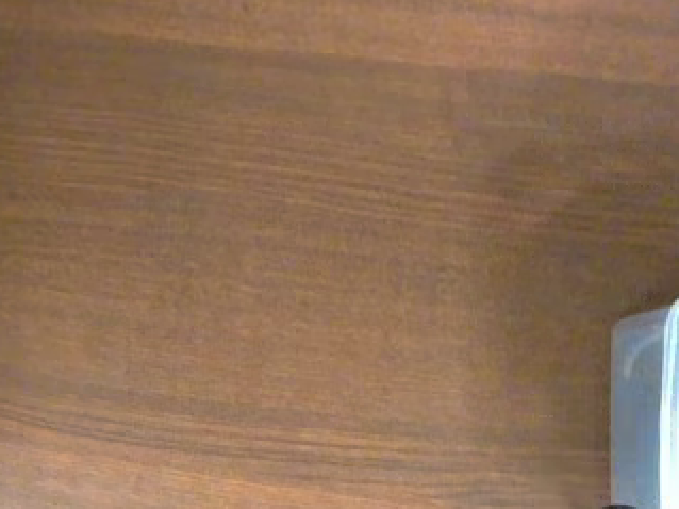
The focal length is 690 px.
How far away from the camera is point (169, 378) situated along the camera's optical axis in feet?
1.43

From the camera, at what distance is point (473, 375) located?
441 millimetres

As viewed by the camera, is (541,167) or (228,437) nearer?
(228,437)

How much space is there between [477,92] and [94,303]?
0.28 m

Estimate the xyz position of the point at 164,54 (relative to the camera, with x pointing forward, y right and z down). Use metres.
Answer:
(0.467, -0.119, -0.135)

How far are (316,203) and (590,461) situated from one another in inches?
9.23

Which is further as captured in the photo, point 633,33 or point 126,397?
point 633,33

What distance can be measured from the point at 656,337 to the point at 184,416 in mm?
275

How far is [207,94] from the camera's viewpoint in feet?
1.52

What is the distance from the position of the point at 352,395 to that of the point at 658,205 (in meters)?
0.23

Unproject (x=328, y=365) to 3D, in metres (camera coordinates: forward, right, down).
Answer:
(0.440, -0.008, 0.071)

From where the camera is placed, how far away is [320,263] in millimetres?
449

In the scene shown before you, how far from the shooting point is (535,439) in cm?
43.7

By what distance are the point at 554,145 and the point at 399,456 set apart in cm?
22.1

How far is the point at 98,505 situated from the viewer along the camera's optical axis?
0.42m

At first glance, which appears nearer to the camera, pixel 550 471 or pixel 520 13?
pixel 550 471

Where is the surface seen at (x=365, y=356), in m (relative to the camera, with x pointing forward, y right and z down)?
(0.441, 0.015, 0.065)

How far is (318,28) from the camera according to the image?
1.547ft

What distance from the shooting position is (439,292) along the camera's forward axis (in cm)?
44.8

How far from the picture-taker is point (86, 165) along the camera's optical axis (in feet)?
1.49

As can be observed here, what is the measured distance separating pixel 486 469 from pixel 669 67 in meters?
0.28
